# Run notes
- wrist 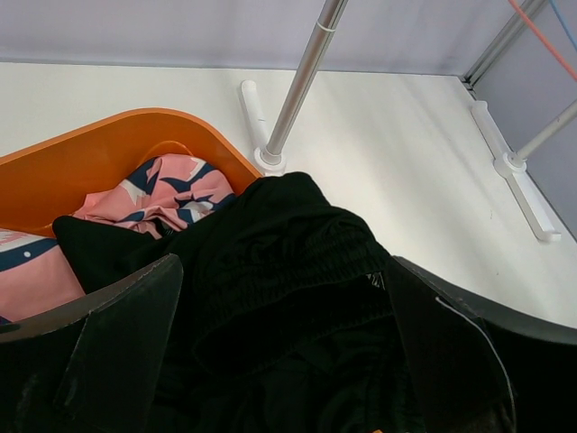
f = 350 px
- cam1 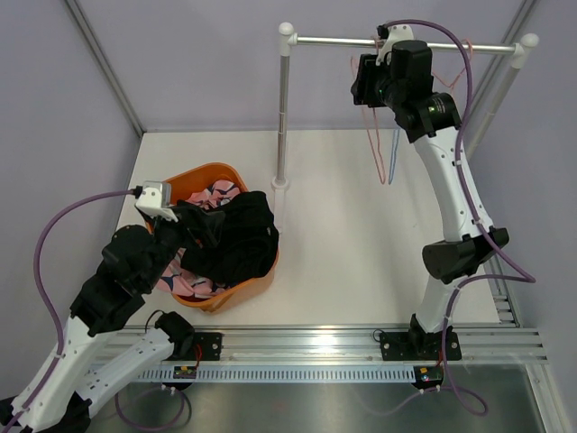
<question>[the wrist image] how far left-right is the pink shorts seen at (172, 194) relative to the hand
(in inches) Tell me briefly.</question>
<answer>Estimate: 5.0 inches left.</answer>
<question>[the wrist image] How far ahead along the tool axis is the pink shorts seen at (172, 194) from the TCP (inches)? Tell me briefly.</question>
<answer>Around 7.3 inches to go.</answer>
